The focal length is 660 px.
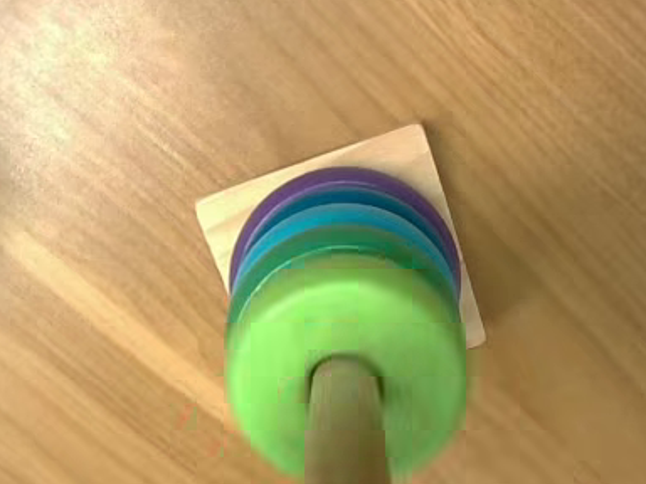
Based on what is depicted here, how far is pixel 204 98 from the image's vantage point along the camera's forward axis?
24.2 centimetres

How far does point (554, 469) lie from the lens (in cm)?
27.0

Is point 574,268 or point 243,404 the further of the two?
point 574,268

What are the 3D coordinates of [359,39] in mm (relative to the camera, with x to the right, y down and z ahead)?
(13, -71, 237)

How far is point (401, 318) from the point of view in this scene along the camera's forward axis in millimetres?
130

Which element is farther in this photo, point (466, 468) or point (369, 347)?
point (466, 468)

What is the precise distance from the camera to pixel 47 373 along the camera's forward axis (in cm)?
26.3

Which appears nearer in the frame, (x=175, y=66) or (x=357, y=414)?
(x=357, y=414)

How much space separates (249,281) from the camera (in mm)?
159

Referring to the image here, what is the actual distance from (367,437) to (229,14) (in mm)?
179

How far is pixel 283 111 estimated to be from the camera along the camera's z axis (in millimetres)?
243

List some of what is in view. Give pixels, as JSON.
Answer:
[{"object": "light green ring", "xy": [308, 338]}]

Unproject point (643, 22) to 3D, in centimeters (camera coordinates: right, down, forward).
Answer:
(11.4, -7.8, 23.4)

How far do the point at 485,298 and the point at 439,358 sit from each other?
129mm

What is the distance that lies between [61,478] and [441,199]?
0.196m

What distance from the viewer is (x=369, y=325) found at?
131 millimetres

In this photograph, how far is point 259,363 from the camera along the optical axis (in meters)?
0.133

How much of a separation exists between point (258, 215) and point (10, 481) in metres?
0.167
